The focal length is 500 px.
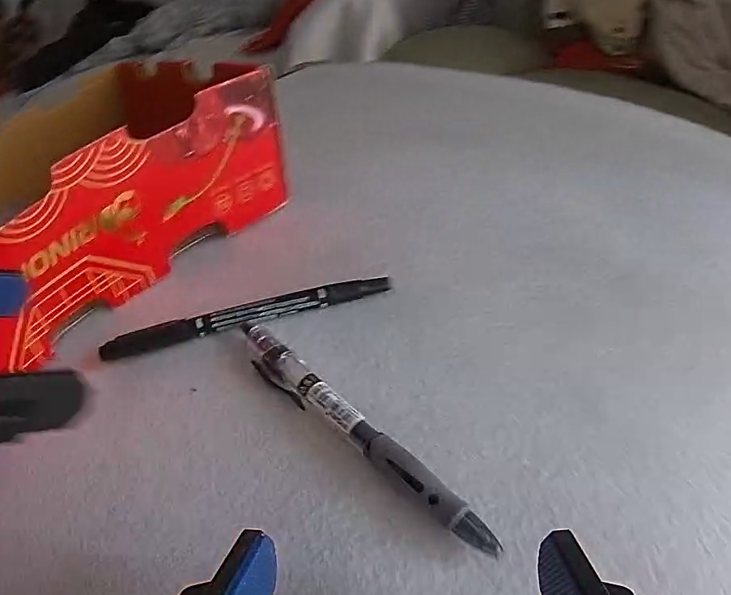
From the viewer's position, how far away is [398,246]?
262mm

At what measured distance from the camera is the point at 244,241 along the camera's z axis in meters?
0.28

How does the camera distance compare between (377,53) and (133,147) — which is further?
(377,53)

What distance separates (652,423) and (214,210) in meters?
0.24

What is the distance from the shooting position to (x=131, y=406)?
0.636 feet

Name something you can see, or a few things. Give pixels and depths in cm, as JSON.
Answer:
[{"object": "table", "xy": [643, 340], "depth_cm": 19.9}, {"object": "red box", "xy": [93, 234], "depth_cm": 21.7}]

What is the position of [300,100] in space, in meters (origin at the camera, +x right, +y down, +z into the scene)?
(-0.067, -0.203, 0.480)

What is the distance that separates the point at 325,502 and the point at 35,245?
0.17 meters

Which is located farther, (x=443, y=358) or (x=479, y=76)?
(x=479, y=76)

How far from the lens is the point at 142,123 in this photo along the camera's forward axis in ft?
1.29

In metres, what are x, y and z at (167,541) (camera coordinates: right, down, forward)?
(-0.070, 0.079, 0.146)

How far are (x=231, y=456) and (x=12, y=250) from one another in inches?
5.51

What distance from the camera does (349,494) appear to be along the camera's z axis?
0.511 ft

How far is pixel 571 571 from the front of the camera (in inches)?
3.15

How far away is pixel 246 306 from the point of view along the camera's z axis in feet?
0.73

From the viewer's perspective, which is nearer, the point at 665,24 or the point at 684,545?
the point at 684,545

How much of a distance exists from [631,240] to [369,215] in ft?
0.50

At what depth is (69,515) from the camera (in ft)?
0.51
